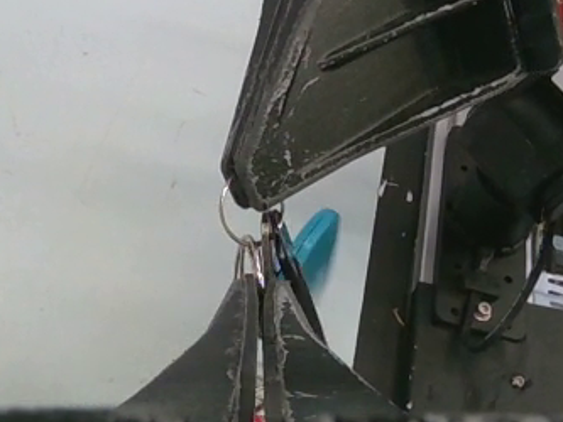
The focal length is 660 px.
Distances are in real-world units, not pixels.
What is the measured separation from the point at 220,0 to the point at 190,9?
0.113ft

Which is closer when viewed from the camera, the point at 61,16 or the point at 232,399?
the point at 232,399

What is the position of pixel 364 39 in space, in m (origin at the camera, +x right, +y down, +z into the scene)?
(0.020, -0.041, 0.160)

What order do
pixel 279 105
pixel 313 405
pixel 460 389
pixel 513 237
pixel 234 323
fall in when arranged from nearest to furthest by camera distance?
pixel 313 405 → pixel 234 323 → pixel 279 105 → pixel 460 389 → pixel 513 237

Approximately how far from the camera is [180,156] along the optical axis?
54.9 cm

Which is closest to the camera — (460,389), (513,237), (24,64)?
(460,389)

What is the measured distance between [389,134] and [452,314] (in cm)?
34.8

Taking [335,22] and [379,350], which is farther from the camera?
[379,350]

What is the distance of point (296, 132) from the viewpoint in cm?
15.4

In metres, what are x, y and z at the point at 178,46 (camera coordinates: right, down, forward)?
(-0.098, -0.156, 0.625)

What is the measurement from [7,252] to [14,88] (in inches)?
6.54

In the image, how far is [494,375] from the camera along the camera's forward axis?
468 millimetres

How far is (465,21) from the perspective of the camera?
0.565 ft

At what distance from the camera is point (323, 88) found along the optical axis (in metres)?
0.156

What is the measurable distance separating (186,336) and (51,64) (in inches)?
11.40

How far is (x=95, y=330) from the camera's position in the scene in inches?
17.67

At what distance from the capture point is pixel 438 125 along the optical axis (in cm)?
60.6

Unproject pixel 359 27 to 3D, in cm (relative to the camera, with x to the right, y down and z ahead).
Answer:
(1.9, -4.4, 16.0)

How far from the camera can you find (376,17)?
163 mm

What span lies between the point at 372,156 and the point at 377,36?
425mm

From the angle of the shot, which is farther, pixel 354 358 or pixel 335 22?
pixel 354 358

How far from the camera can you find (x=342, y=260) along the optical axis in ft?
1.692

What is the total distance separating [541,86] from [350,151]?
1.025ft
